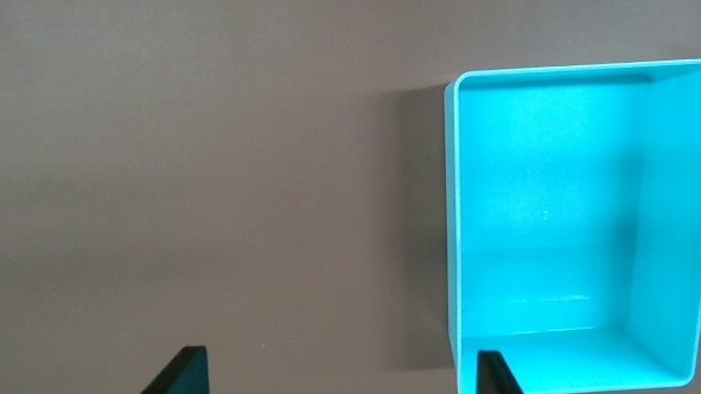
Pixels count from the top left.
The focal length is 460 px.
the turquoise bin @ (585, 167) L-R distance from jaws ... Right: 24.5 cm.
the turquoise bin along-axis offset from fingertips ... 34.9 cm.
